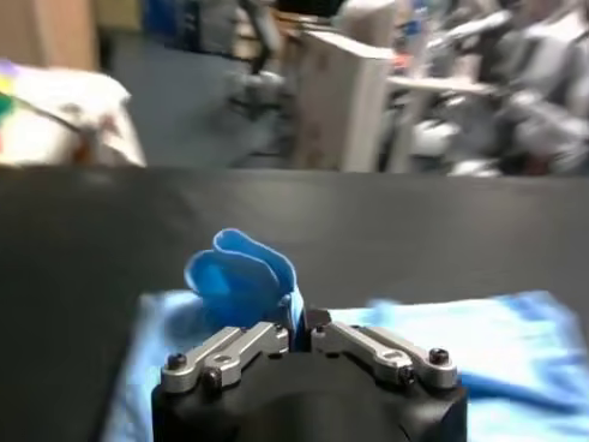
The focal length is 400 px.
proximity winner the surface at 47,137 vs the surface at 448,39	the surface at 47,137
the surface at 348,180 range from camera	63 cm
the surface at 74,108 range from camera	78 cm
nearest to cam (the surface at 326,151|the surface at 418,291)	the surface at 418,291
